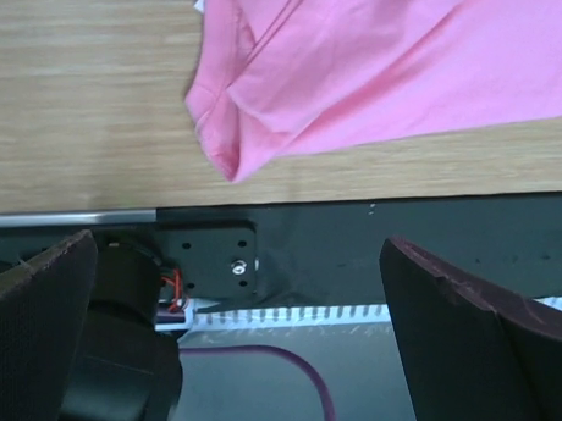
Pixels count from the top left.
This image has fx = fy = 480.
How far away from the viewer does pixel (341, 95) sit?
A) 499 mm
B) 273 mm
B
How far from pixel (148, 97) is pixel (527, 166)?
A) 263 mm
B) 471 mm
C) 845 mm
A
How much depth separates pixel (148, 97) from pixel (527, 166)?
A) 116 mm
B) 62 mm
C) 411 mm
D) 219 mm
B
